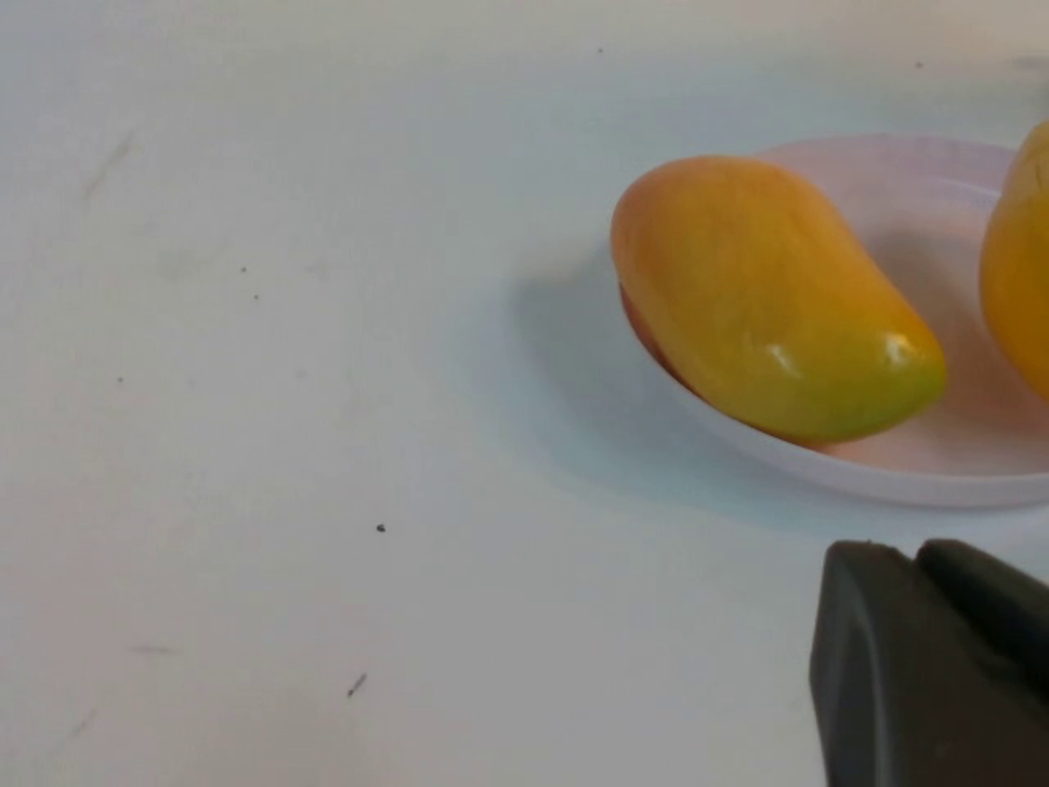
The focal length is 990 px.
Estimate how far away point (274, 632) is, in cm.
26.5
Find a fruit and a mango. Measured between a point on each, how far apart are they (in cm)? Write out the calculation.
Fruit: pixel (1013, 261), depth: about 27.1 cm
Mango: pixel (766, 307), depth: about 26.5 cm
Difference in the image plane: about 6.9 cm
Depth difference = 27.1 - 26.5 = 0.6 cm
Straight-line distance = sqrt(difference in the image plane^2 + depth difference^2) = sqrt(6.9^2 + 0.6^2) = 6.9 cm
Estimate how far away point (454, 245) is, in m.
0.40
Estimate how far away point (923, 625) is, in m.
0.09
